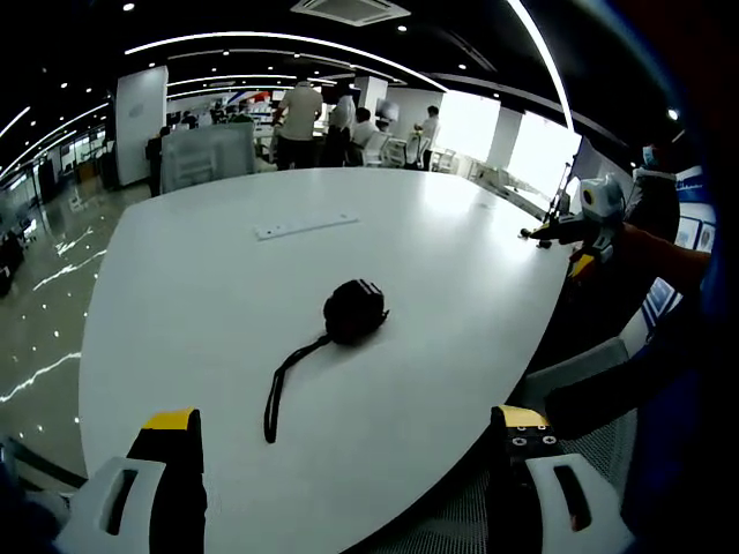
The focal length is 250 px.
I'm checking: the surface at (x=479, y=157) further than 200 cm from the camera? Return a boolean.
True
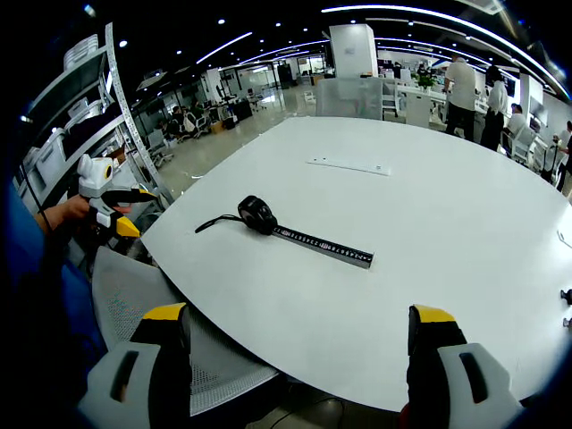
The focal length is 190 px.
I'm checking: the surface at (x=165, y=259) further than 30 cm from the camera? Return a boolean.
True
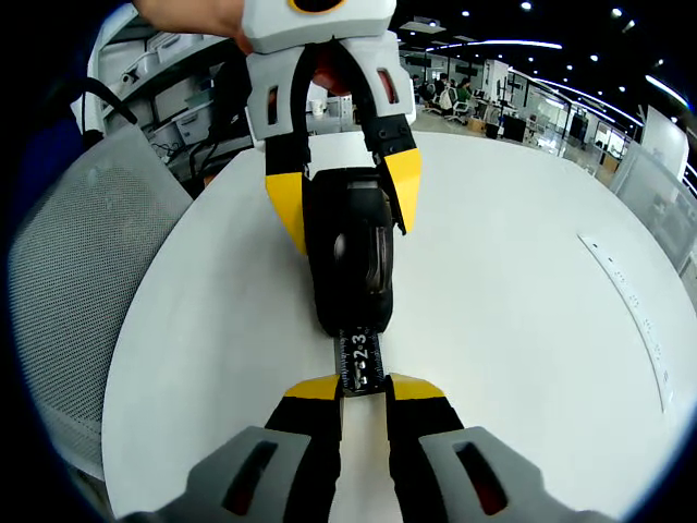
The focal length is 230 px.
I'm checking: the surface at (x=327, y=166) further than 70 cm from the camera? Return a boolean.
False
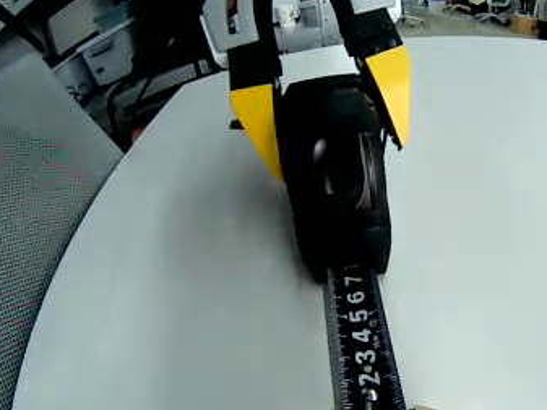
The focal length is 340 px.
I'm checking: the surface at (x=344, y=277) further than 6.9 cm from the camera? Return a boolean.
True
